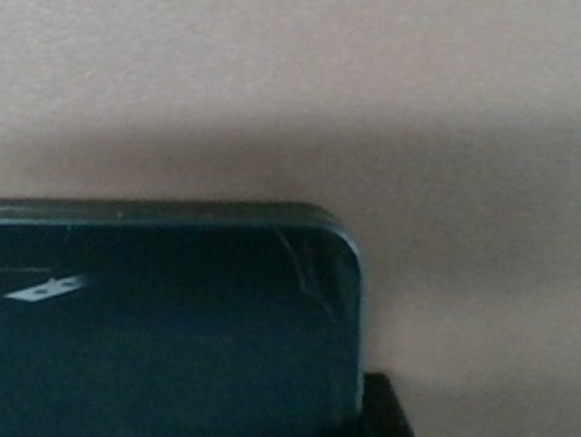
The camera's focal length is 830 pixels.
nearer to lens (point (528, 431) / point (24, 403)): point (24, 403)
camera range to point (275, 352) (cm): 13.5
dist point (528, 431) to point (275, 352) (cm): 5.6
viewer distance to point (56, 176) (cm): 14.3
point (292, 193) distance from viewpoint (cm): 14.9
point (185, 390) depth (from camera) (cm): 13.4
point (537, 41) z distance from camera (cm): 14.9
